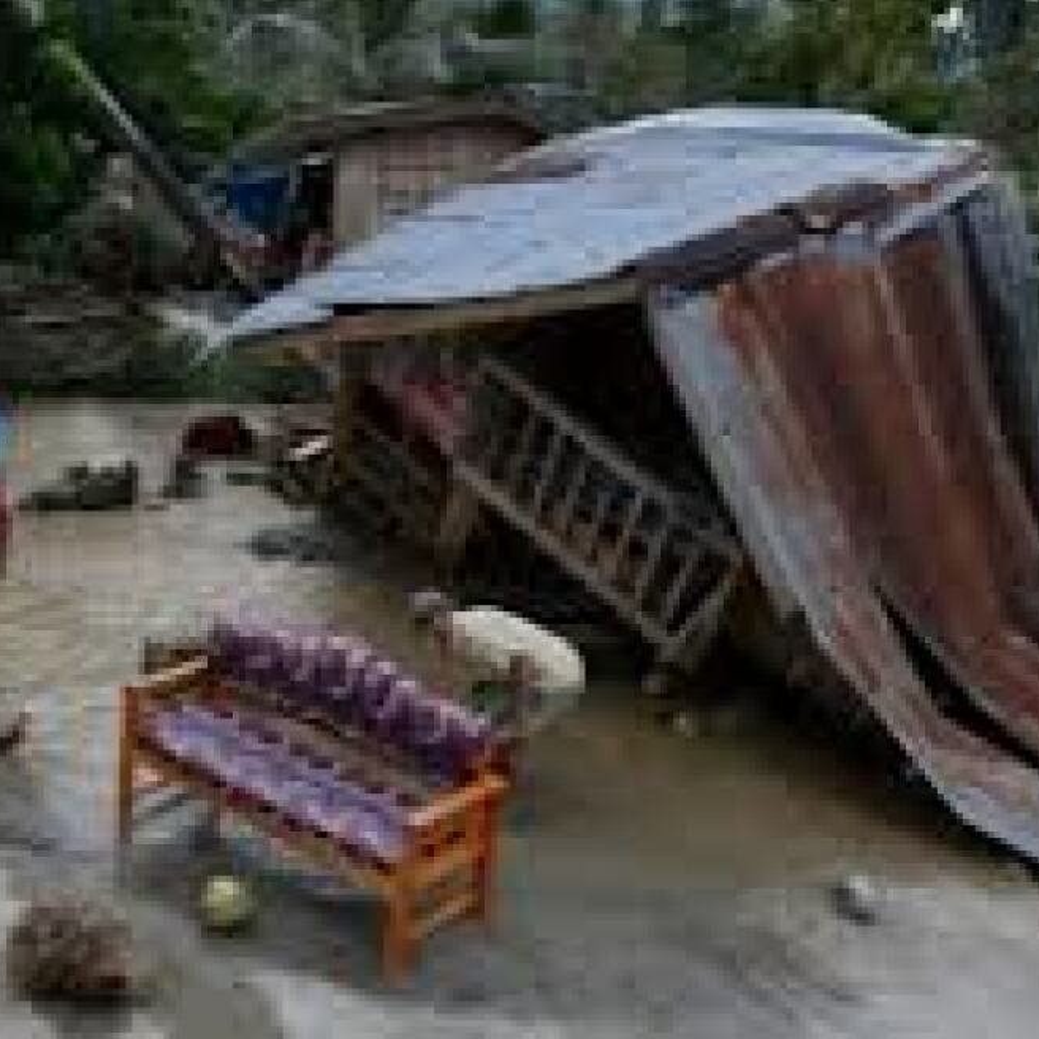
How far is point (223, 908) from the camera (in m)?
9.398
